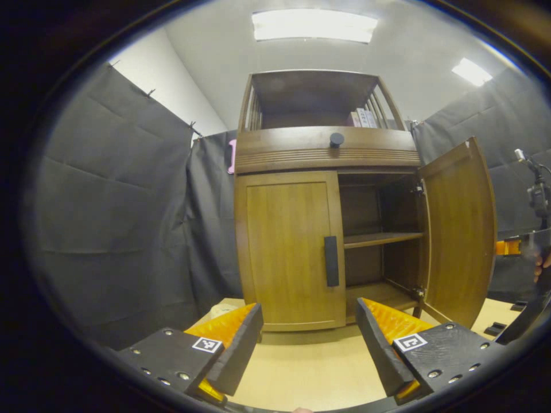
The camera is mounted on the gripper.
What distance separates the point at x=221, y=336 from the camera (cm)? 7.7 centimetres.
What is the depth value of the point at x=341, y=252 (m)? 0.286 metres.
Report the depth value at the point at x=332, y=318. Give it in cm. 27.6 centimetres.
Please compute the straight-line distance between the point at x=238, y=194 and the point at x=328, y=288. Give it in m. 0.243 metres.
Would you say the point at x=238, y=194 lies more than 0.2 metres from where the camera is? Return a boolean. True
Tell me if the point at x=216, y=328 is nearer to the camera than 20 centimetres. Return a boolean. True
